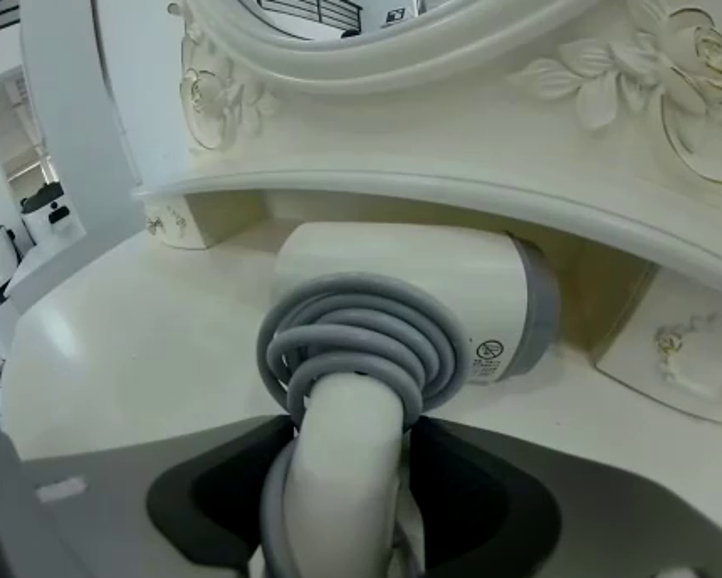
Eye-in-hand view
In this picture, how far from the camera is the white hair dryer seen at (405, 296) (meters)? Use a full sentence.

From the viewpoint of this photo, the white hair dryer seen at (405, 296) is 0.082 m away.

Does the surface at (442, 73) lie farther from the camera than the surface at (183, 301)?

Nope.

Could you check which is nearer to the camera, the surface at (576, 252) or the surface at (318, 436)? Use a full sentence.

From the camera's viewpoint, the closer of the surface at (576, 252) and the surface at (318, 436) is the surface at (318, 436).

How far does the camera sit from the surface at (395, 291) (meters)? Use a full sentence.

Relative to the camera, the surface at (395, 291) sits at a depth of 0.082 m.

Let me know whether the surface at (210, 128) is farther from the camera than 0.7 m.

Nope.

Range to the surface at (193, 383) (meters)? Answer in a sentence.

The distance from the camera to the surface at (193, 383) comes out to 0.137 m.

